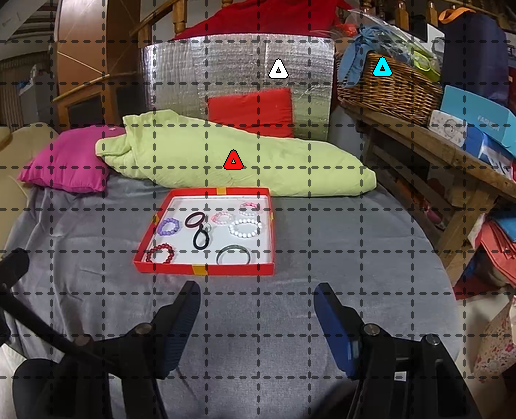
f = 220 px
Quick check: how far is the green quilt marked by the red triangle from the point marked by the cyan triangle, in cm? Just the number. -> 60.7
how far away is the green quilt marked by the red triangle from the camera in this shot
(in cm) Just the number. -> 58.2
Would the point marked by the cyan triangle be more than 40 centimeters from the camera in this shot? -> yes
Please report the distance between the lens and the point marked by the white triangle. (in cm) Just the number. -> 94.1
